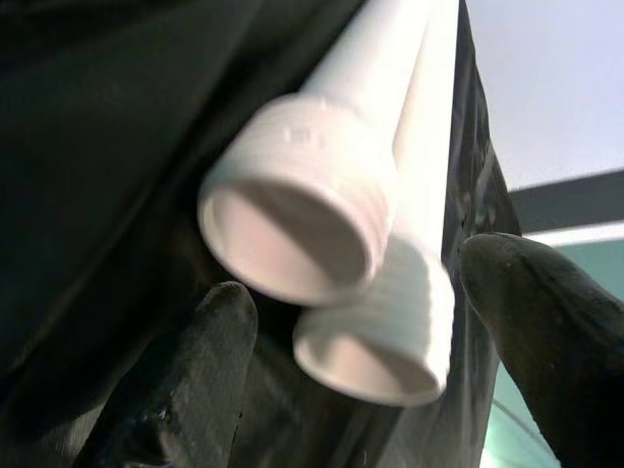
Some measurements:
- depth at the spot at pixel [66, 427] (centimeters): 8.7
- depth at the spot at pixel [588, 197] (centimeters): 51.6
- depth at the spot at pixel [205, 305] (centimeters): 8.6
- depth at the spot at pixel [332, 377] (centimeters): 12.6
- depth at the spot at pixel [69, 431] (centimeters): 8.7
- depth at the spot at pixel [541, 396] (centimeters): 7.0
